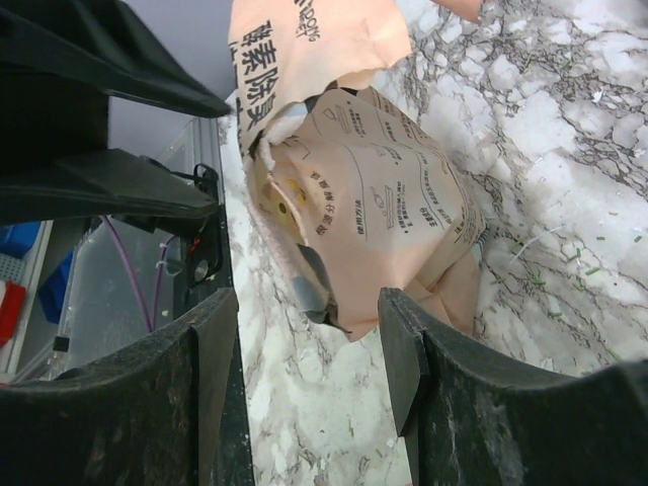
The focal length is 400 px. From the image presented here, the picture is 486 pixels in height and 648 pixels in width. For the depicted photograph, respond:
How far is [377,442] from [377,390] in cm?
3.8

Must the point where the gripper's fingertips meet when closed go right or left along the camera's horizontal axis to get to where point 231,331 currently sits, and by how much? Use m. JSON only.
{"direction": "left", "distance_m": 0.026}

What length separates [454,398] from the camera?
0.069 m

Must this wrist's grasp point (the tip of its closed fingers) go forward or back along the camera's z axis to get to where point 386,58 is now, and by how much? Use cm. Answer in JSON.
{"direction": "forward", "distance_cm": 3.0}

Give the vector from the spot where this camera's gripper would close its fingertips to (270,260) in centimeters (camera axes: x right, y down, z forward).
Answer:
(-5.7, 0.0, 31.1)

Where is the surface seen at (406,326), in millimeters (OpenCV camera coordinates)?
(21, 21, 102)

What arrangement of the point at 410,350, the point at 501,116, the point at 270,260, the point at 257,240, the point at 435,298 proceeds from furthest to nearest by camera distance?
the point at 257,240 → the point at 270,260 → the point at 501,116 → the point at 435,298 → the point at 410,350

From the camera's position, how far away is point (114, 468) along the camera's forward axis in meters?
0.063

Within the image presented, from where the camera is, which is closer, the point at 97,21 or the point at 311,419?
the point at 97,21

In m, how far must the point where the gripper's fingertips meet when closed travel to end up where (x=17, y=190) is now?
0.129

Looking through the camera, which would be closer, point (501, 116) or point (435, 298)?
point (435, 298)

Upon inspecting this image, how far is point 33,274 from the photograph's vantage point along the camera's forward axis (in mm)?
2075

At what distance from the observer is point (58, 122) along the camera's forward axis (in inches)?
7.37

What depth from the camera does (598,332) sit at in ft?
0.758

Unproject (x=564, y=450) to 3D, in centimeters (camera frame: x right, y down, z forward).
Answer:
(2.6, 2.3, 4.3)

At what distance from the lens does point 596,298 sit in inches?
9.36

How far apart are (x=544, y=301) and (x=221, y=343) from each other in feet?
0.721

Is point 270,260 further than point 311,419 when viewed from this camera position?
Yes

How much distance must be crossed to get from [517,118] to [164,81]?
0.268 meters

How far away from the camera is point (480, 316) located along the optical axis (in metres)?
0.280

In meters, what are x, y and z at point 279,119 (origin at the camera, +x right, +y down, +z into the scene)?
(-0.022, -0.060, 0.192)

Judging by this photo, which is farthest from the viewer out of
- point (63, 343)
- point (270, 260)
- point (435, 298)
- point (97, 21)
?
point (63, 343)

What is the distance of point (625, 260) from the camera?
235mm

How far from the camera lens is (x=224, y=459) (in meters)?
0.400

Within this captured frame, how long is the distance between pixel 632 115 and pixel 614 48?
0.202 ft

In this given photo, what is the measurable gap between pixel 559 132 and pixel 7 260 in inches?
102.18

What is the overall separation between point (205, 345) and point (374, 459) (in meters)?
0.241
